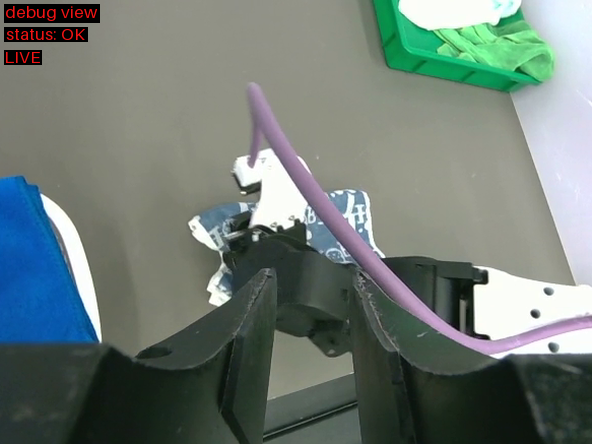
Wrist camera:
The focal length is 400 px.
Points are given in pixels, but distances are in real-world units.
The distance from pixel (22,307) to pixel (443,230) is 56.5cm.
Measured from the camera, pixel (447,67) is 71.2cm away.
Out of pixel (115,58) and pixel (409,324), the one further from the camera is pixel (115,58).
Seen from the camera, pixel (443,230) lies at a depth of 64.3cm.
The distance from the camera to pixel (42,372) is 3.3cm.
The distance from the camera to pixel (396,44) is 66.4cm.
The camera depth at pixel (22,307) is 31.5cm.
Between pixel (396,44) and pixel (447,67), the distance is 11.9cm.
